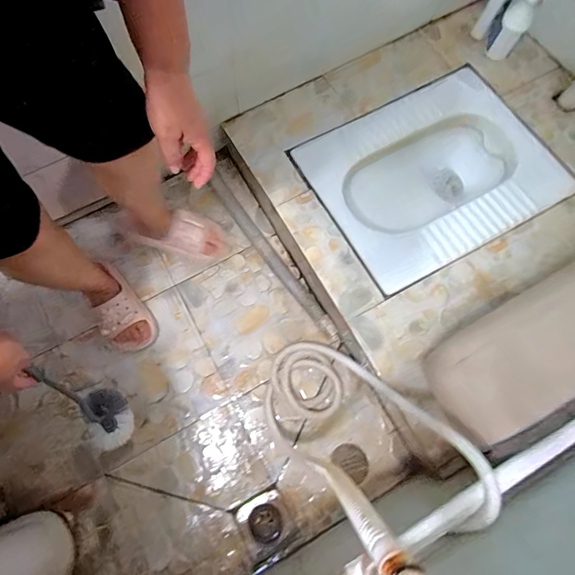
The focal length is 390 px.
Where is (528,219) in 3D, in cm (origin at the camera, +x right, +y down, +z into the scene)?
(52.9, -15.4, 89.1)

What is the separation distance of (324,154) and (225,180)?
0.849ft

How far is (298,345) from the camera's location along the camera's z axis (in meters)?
0.869

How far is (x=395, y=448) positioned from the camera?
844 mm

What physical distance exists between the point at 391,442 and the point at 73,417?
0.679 m

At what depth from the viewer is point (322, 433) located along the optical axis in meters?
0.857

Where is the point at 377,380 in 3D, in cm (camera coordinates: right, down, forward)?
(16.9, 17.5, 76.9)

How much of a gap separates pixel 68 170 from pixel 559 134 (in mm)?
1221

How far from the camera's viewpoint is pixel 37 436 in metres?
0.797

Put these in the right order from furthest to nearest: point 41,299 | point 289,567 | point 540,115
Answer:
point 540,115 > point 41,299 > point 289,567

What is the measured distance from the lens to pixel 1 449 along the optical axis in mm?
774

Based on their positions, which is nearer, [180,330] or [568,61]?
[180,330]

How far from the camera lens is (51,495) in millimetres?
764

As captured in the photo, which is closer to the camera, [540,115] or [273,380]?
[273,380]

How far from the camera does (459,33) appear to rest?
0.984m

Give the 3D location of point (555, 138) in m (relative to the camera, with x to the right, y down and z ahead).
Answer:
(0.640, -0.360, 0.959)

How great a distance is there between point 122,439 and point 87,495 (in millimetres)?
201

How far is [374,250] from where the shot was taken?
0.845 meters

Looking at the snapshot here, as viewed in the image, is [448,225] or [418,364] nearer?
[418,364]

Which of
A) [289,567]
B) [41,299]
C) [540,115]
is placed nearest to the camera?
[289,567]

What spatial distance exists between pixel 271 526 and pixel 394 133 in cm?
90.7

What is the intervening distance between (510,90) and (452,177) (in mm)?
260

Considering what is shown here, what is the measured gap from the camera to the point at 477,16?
97.2 cm
